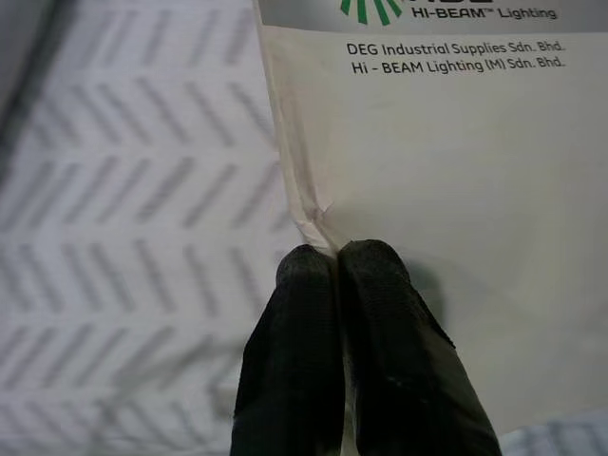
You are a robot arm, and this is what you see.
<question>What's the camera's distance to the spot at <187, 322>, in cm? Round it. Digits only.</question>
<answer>15</answer>
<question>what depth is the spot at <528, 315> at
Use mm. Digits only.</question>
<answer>113</answer>
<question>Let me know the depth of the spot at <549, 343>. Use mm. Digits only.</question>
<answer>113</answer>
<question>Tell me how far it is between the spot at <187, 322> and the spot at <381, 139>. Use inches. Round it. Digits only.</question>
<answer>4</answer>
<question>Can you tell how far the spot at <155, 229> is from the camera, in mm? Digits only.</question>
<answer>150</answer>
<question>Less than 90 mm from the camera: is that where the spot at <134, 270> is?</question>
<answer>no</answer>
